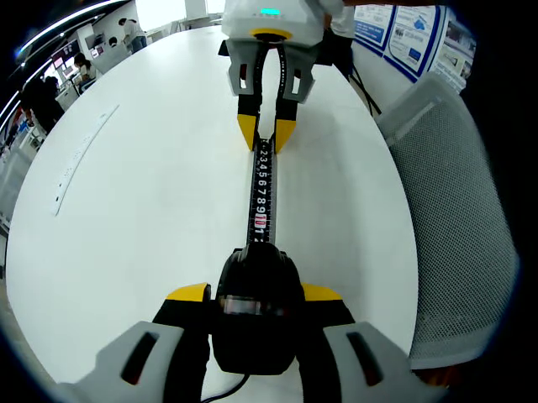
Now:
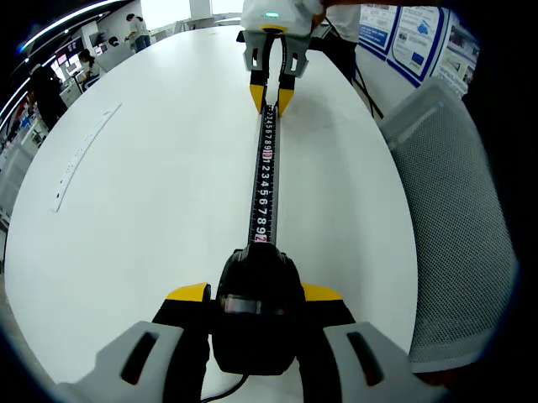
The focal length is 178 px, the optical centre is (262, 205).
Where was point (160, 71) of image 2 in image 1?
[157, 73]
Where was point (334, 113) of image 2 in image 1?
[332, 111]
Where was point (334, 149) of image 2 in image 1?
[331, 147]
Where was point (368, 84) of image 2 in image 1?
[365, 80]
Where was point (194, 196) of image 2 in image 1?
[191, 198]
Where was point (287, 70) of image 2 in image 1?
moved
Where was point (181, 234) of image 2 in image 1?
[178, 236]
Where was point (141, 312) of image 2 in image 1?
[141, 313]
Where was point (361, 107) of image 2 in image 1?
[361, 107]
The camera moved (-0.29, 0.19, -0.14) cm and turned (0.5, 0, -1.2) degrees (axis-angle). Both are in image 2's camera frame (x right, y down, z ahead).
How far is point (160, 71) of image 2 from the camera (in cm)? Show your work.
Same point in image 1: (157, 73)
Lens distortion: too large to triangulate
Estimated depth: about 35.8 cm
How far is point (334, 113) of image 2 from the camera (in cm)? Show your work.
Same point in image 1: (332, 111)
Lens distortion: too large to triangulate
Estimated depth: about 26.6 cm
